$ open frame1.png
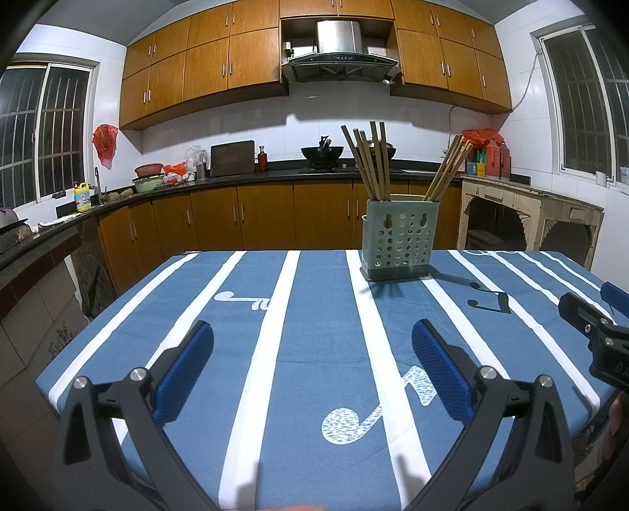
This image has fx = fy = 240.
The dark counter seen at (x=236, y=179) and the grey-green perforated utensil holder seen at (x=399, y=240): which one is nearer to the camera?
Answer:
the grey-green perforated utensil holder
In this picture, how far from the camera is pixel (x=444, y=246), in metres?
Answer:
1.61 metres
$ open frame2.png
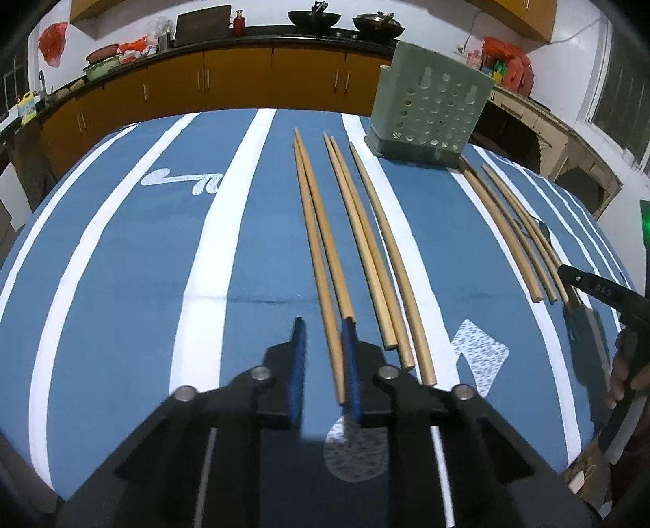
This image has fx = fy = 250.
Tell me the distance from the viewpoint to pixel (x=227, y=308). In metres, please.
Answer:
0.13 metres
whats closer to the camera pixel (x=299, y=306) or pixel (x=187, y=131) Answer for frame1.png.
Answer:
pixel (x=299, y=306)
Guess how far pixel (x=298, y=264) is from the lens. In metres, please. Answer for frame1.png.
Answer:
0.50 metres
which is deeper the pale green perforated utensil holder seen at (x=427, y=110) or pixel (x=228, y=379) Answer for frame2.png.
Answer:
the pale green perforated utensil holder seen at (x=427, y=110)
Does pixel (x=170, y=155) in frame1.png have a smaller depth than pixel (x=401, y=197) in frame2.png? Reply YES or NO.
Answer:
NO
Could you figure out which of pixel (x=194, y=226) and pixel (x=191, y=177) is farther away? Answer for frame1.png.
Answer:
pixel (x=191, y=177)
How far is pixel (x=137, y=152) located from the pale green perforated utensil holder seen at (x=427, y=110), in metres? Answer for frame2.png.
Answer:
0.37 metres
